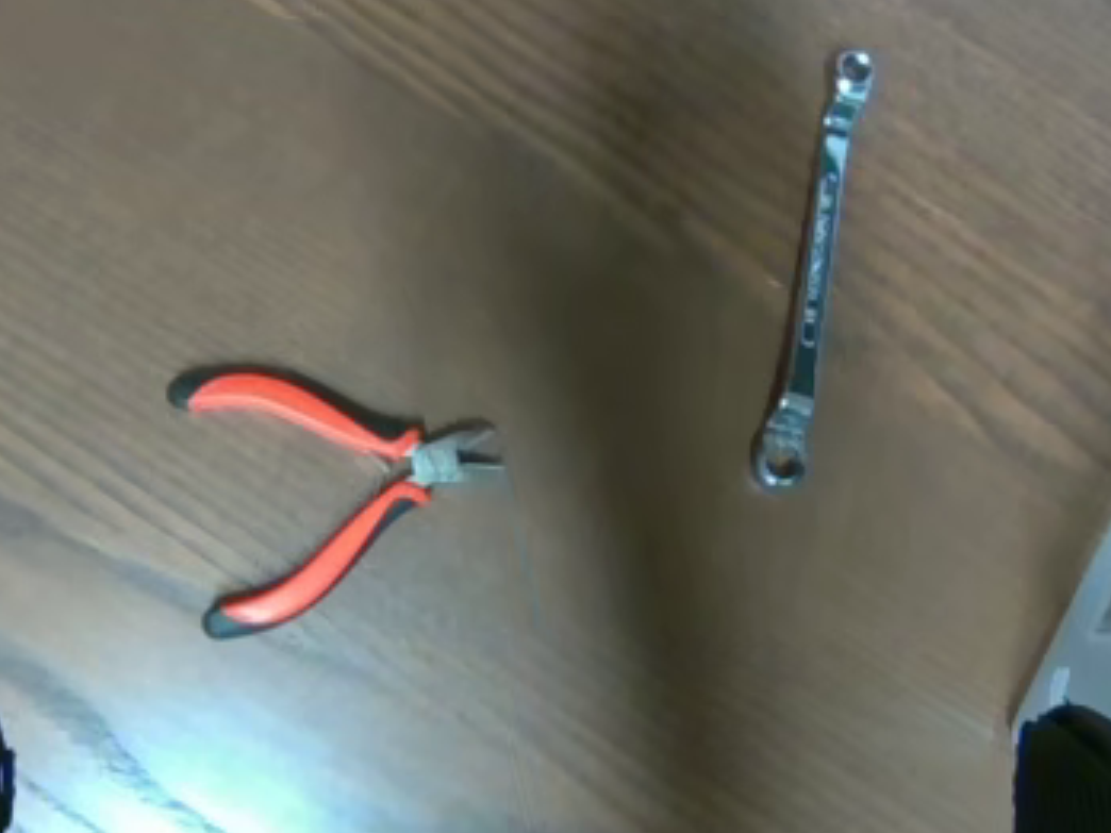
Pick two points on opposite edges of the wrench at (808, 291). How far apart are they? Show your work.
Real span ≈ 17.1 cm
Opposite edges: (774, 490), (850, 53)
Span in the image = sqrt((850 - 774)^2 + (490 - 53)^2) = 444 px
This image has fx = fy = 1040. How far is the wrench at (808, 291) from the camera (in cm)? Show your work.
Depth = focal length * real span / span in the image = 1040 * 17.1 / 444 = 40.1 cm
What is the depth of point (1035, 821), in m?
0.09
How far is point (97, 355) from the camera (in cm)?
34.3
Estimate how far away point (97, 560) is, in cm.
33.3
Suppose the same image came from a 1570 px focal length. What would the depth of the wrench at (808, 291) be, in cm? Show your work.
Depth = focal length * real span / span in the image = 1570 * 17.1 / 444 = 60.5 cm
